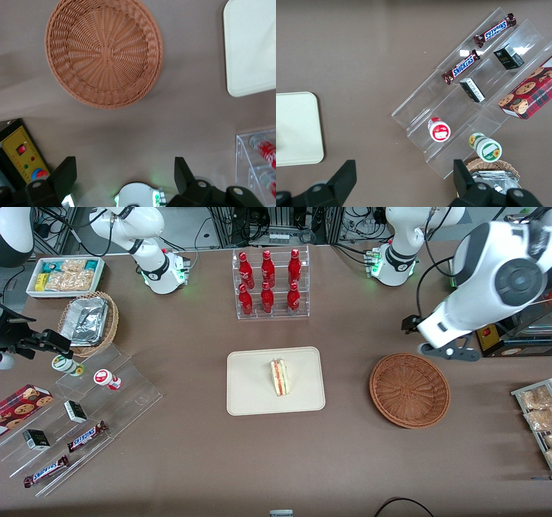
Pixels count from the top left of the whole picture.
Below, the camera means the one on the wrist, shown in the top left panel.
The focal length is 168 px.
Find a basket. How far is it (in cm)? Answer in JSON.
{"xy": [104, 52], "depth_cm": 45.0}
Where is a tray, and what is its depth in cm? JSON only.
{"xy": [252, 47], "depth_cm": 44.8}
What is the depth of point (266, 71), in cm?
47.5
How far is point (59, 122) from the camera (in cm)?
55.9
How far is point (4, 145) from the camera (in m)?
0.476
